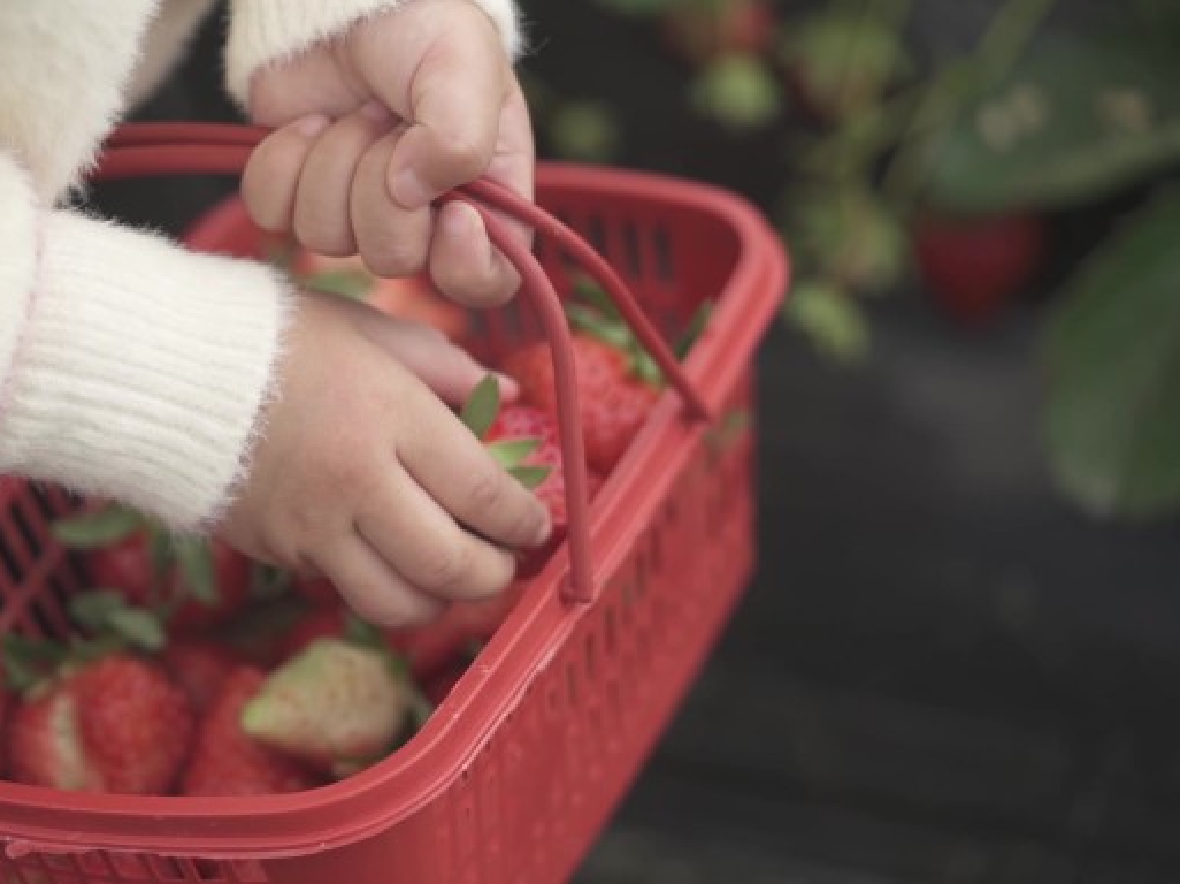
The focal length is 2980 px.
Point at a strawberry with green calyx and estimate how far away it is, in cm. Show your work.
Position in the image: (159, 567)
Edge pixels: (54, 523), (247, 599)
Size in the image = √((247 − 54)² + (599 − 523)²) = 207 px
Physical size ≈ 5.1 cm
Depth = focal length × physical size ÷ size in the image = 2980 × 5.1 ÷ 207 = 73.4 cm
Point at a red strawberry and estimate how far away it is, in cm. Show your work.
Position in the image: (102, 730)
Edge pixels: (8, 742), (192, 719)
Size in the image = √((192 − 8)² + (742 − 719)²) = 185 px
Physical size ≈ 4.3 cm
Depth = focal length × physical size ÷ size in the image = 2980 × 4.3 ÷ 185 = 69.3 cm
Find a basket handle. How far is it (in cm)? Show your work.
Position in the image: (537, 288)
Edge pixels: (123, 127), (711, 417)
Size in the image = √((711 − 123)² + (417 − 127)²) = 656 px
Physical size ≈ 14.6 cm
Depth = focal length × physical size ÷ size in the image = 2980 × 14.6 ÷ 656 = 66.3 cm
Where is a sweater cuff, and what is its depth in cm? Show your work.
Position in the image: (139, 371)
Edge pixels: (74, 489), (203, 254)
Size in the image = √((203 − 74)² + (489 − 254)²) = 268 px
Physical size ≈ 5.6 cm
Depth = focal length × physical size ÷ size in the image = 2980 × 5.6 ÷ 268 = 62.3 cm
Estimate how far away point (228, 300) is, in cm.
63.0
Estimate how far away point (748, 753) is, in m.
0.964
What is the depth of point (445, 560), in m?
0.634
